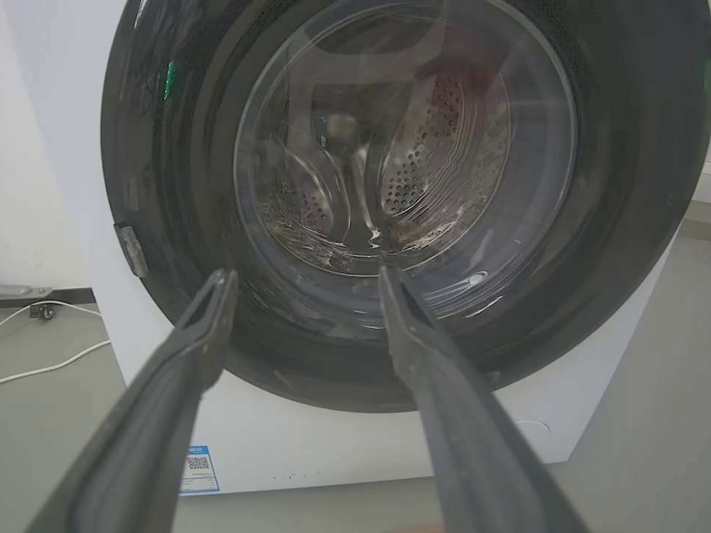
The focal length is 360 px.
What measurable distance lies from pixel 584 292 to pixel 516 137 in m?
0.167

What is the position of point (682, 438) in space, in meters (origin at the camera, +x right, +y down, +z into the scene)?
(0.570, 0.301, 0.674)

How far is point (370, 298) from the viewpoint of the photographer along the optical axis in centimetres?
42.1

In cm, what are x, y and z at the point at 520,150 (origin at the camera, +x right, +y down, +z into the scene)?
(16.1, -11.4, 37.0)

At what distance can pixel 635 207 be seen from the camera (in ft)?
1.122

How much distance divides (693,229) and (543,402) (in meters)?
1.389

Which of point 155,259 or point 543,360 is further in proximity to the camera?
point 543,360

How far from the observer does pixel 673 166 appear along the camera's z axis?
1.057ft

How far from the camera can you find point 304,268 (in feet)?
1.295

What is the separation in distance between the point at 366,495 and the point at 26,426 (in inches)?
25.55

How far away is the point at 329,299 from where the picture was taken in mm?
401

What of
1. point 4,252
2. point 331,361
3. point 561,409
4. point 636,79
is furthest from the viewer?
point 4,252

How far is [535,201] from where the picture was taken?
0.380 m

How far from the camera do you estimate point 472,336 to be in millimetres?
401

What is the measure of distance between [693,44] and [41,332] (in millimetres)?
1251

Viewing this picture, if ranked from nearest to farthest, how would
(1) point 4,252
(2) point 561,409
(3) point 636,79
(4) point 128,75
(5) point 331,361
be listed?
(4) point 128,75
(3) point 636,79
(5) point 331,361
(2) point 561,409
(1) point 4,252

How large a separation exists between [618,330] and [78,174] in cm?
60.0

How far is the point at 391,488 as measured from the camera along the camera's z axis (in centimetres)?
57.1

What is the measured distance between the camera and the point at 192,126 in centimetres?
26.8

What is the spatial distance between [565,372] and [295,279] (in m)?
0.364

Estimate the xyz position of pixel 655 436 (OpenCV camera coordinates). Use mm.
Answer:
(525, 298, 678)

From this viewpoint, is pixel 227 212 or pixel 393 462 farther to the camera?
pixel 393 462

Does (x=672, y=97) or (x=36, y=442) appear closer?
(x=672, y=97)
